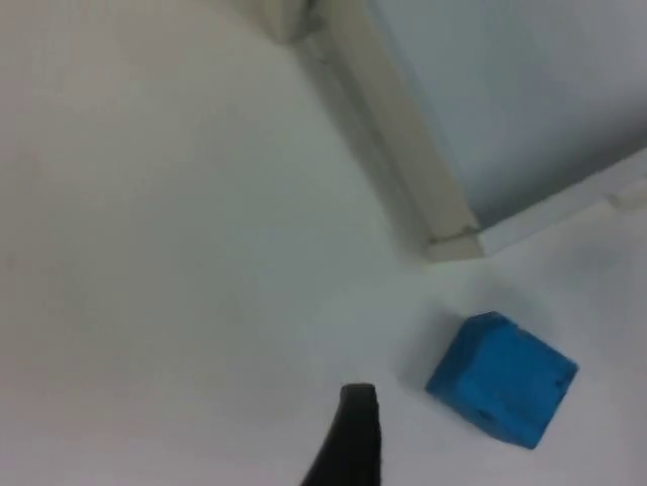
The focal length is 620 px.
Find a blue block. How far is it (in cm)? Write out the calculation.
Position in the image: (499, 377)
Edge pixels: (450, 347), (555, 410)
Apparent size = sqrt((555 - 450)**2 + (410 - 347)**2) = 122 px
Actual size ~ 6.3 cm
Depth = focal length * actual size / apparent size = 620 * 6.3 / 122 = 32.0 cm
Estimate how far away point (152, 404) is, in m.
0.335
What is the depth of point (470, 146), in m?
0.378
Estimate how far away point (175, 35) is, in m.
0.376
